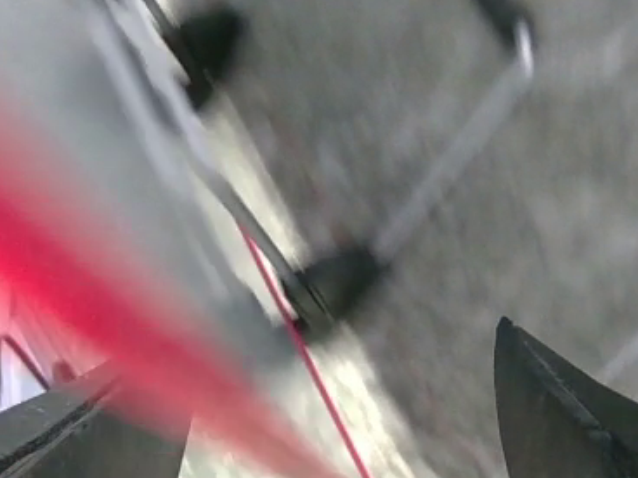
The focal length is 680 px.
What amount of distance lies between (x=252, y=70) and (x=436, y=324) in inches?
6.37

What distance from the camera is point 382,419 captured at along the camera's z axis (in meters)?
0.273

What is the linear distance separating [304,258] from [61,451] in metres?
0.225

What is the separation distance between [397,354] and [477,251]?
0.060 m

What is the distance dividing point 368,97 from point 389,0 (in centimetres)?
3.6

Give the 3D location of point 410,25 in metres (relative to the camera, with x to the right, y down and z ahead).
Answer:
(0.032, -0.075, 0.240)

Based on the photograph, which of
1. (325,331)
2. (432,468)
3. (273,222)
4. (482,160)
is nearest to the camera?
(482,160)

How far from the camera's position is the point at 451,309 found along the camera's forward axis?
235 mm

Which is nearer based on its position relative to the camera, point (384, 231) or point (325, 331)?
point (384, 231)

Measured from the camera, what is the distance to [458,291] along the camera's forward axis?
0.232 m

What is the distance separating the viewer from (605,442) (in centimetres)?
8.0

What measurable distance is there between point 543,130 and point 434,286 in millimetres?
70

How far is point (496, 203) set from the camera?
0.705 feet

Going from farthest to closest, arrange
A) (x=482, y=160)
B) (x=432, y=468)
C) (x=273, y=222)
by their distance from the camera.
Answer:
(x=273, y=222)
(x=432, y=468)
(x=482, y=160)

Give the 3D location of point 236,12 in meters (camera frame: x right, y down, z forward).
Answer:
(-0.040, -0.111, 0.339)

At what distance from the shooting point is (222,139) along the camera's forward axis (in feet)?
1.194

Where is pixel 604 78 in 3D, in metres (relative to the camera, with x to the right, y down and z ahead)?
(0.077, -0.043, 0.180)

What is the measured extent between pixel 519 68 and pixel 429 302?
8.8 centimetres

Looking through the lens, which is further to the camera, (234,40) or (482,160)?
(234,40)

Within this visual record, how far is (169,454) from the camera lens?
5.15 inches

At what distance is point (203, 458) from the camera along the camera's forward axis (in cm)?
42.5

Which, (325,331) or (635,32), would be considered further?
(325,331)

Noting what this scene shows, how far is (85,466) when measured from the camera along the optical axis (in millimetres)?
94
